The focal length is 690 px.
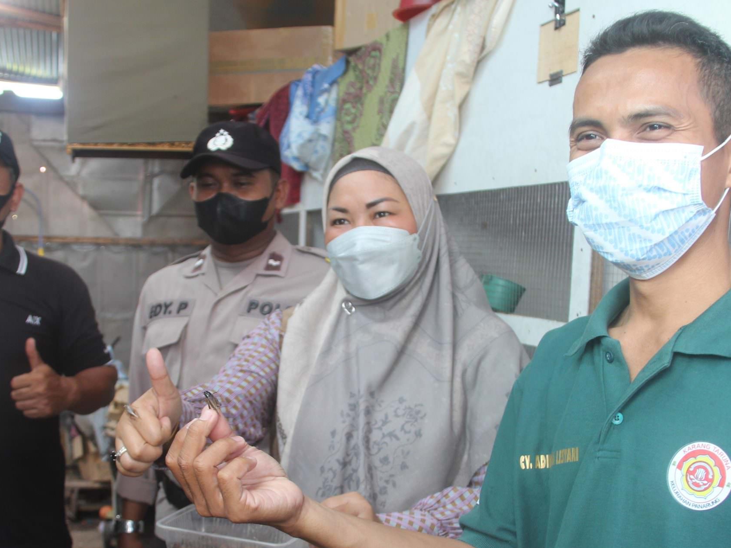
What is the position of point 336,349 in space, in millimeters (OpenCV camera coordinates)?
(-70, 181, 1651)

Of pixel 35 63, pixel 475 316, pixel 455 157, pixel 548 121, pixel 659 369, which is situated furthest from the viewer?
pixel 35 63

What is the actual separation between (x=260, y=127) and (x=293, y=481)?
1322mm

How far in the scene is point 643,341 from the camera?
3.30 ft

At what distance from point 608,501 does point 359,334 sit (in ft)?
2.77

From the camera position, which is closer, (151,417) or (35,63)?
(151,417)

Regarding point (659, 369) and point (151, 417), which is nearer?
point (659, 369)

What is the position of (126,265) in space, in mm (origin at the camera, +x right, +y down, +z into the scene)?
(-2468, -89, 7010)

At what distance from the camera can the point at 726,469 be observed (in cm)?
82

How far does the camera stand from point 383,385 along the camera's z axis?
1.60 metres

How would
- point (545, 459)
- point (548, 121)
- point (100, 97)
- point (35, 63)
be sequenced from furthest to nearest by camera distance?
point (35, 63) > point (100, 97) > point (548, 121) > point (545, 459)

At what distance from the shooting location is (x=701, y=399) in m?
0.86

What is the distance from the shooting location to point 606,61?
1013 mm

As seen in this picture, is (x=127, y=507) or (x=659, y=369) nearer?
(x=659, y=369)

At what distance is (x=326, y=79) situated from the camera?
148 inches

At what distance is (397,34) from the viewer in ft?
10.1

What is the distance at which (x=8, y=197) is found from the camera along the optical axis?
7.10 feet

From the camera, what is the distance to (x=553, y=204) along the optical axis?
2099 mm

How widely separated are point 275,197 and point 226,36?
2724 mm

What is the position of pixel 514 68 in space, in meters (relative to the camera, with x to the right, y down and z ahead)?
(0.49, -0.68, 2.30)

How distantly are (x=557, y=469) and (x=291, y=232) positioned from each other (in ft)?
13.9

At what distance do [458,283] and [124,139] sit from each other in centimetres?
344

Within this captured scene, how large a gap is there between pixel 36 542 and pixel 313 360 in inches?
45.1
